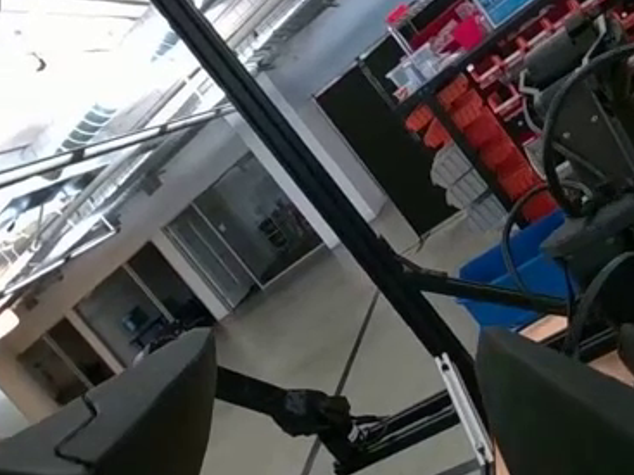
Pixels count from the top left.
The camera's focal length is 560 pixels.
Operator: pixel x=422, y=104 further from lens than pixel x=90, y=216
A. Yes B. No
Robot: B
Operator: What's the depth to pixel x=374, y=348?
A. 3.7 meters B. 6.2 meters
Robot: A
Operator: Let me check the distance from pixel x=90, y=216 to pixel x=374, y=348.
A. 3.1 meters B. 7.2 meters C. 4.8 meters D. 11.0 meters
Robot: A
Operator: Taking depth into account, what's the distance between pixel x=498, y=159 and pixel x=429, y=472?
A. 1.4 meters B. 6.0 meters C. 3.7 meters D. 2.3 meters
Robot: A
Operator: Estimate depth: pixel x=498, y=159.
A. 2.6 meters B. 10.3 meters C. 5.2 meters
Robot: A
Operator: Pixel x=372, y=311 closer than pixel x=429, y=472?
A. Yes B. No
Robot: B
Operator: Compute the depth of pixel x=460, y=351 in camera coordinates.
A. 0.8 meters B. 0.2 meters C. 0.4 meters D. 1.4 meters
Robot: A
